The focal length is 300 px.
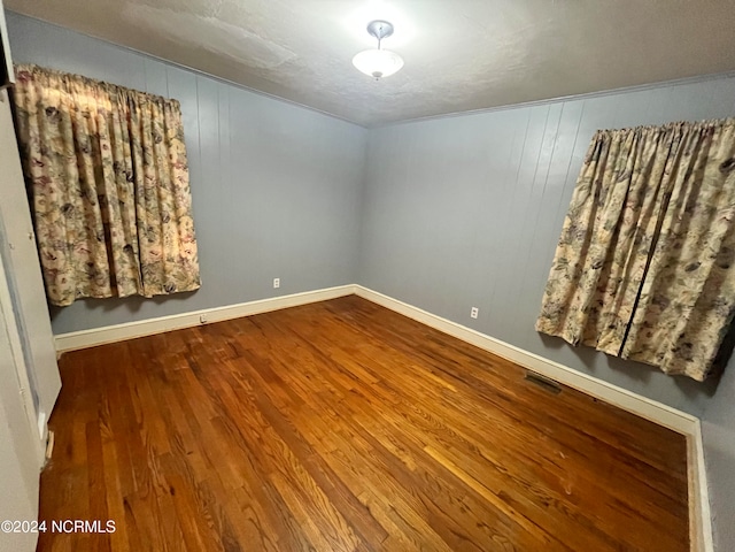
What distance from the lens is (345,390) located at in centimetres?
219

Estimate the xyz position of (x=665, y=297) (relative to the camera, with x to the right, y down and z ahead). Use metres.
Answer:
(2.02, 0.14, 2.00)

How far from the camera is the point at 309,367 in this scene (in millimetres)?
2438

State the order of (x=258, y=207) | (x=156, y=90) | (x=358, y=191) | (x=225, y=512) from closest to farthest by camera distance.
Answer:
(x=225, y=512) → (x=156, y=90) → (x=258, y=207) → (x=358, y=191)

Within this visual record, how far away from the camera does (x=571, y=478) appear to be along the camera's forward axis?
1.60m

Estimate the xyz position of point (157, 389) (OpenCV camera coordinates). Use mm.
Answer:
(-1445, 780, 2035)

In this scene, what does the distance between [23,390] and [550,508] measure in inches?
97.4

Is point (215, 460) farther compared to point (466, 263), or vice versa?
point (466, 263)

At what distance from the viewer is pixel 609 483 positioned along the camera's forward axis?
159 centimetres

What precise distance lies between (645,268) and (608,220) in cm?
40

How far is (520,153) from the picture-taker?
2.62m

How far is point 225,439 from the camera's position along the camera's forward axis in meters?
1.67

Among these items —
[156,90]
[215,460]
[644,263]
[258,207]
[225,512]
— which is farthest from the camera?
[258,207]

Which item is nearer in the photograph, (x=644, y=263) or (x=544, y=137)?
(x=644, y=263)

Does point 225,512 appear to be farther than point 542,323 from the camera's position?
No

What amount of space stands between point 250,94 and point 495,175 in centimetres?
249

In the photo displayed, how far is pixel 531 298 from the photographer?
8.72 feet

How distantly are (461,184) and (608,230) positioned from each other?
135cm

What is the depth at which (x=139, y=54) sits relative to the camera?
227cm

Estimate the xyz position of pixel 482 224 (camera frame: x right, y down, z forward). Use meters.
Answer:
(1.14, -0.51, 2.93)

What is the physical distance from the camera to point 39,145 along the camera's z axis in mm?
1981

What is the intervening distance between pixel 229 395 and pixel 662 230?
3082 millimetres

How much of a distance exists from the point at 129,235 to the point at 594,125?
3.74m
